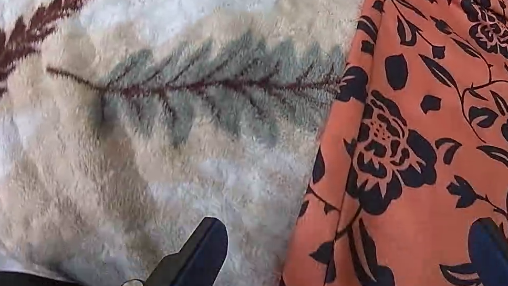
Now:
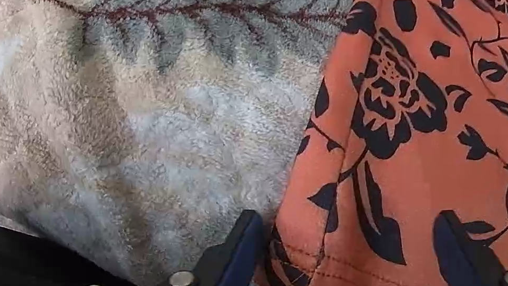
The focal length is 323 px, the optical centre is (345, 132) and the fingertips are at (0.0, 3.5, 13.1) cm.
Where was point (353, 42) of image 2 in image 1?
[346, 109]
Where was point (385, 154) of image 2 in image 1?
[378, 211]
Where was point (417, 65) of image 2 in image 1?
[407, 123]
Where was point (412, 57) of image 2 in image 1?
[403, 115]
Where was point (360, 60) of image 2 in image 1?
[352, 126]
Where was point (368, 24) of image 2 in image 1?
[360, 90]
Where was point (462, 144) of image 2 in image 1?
[451, 194]
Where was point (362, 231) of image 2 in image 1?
[358, 280]
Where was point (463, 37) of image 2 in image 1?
[453, 86]
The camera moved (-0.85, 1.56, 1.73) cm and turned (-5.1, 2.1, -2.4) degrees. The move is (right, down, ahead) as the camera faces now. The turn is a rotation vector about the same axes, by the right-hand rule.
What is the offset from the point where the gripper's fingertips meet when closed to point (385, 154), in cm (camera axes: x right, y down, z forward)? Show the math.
Same point in image 1: (378, 211)
Lens distortion: small
With the camera's turn undone = (378, 211) rotated by (5.1, -2.1, 2.4) degrees = (363, 182)
Shift in y = 182 − 154 = 28 px
Pixels from centre = 182 − 132 = 50 px
Depth = (focal length × move down − pixels from centre × move ahead) / shift = (323 × 1.56 − 50 × 1.73) / 28 = (503.88 − 86.5) / 28 = 417.38 / 28 = 14.9 cm
Right of the camera = (x − centre x) × depth / focal length = (385 − 345) × 14.9 / 323 = 1.8 cm
Down from the camera = (y − centre y) × depth / focal length = (154 − 132) × 14.9 / 323 = 1.0 cm
Offset = (right, down, depth) − fingertips = (1.8, 1.0, 14.9) − (0.0, 3.5, 13.1) = (1.8, -2.5, 1.8) cm
Would closing now pinch that exact spot? no
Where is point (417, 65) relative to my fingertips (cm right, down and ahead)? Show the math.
Same point in image 1: (407, 123)
Lens distortion: small
With the camera's turn undone = (407, 123) rotated by (5.1, -2.1, 2.4) degrees = (396, 97)
Shift in y = 97 − 65 = 32 px
Pixels from centre = 97 − 132 = -35 px
Depth = (focal length × move down − pixels from centre × move ahead) / shift = (323 × 1.56 − (-35) × 1.73) / 32 = (503.88 − (-60.55)) / 32 = 564.43 / 32 = 17.6 cm
Right of the camera ≈ 4.1 cm
Down from the camera ≈ -3.8 cm
Offset = (right, down, depth) − fingertips = (4.1, -3.8, 17.6) − (0.0, 3.5, 13.1) = (4.1, -7.3, 4.5) cm
Would closing now pinch that exact spot? no
